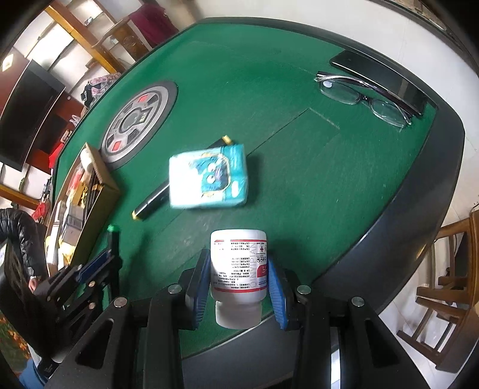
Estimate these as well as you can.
Against the blue tissue pack, in depth from the camera, the white bottle is closer.
Measured against the black tube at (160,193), the white bottle falls to the right in the image.
the black tube is the destination; in depth from the camera, the white bottle goes farther
Toward the blue tissue pack, the white bottle must move in the image in this vertical direction: up.
